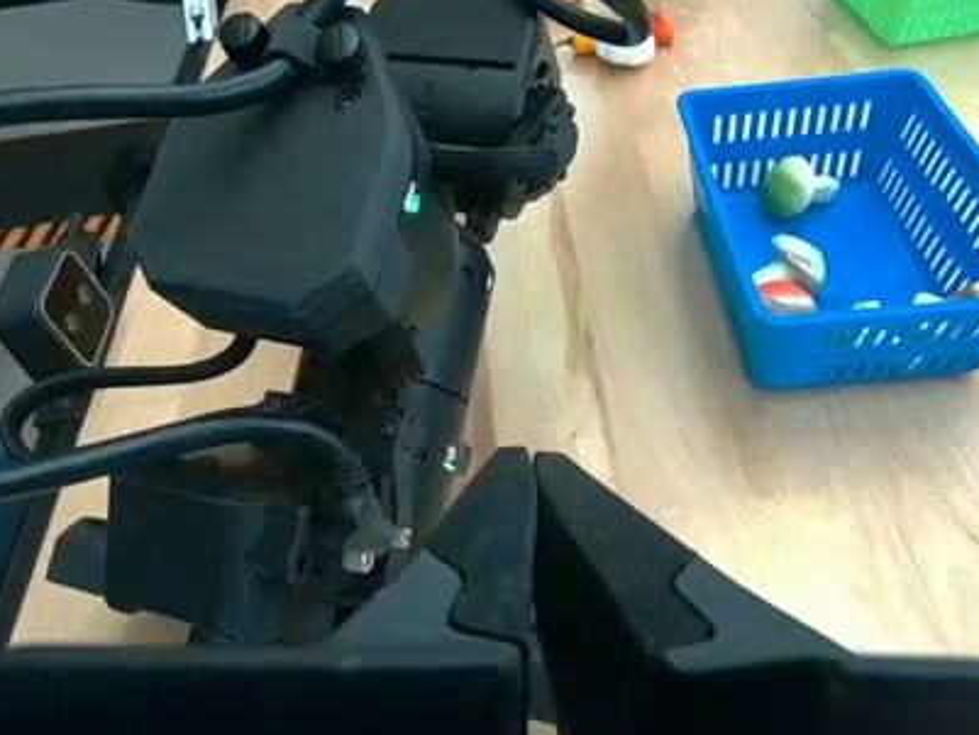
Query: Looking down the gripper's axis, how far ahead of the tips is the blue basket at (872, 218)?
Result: 28.3 centimeters.
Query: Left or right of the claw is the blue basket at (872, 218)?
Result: Right.
